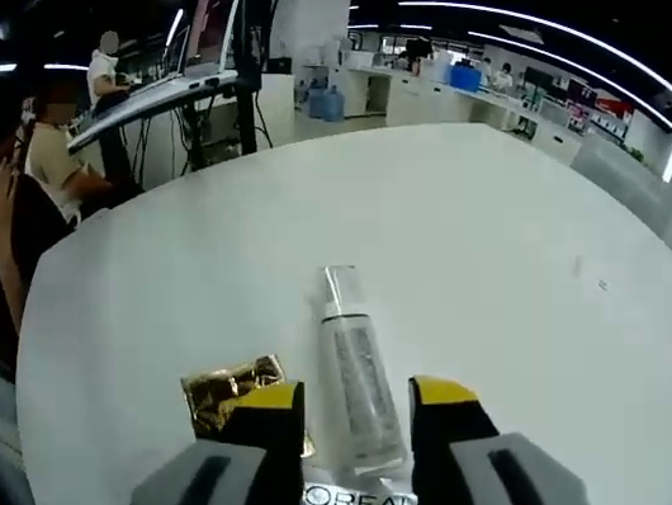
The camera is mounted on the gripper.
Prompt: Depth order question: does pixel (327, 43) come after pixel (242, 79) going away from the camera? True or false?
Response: True.

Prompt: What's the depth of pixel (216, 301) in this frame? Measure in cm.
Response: 18.0

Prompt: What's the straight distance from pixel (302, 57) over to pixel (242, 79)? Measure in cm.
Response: 375.2

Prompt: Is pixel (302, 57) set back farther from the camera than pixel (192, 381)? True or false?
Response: True.

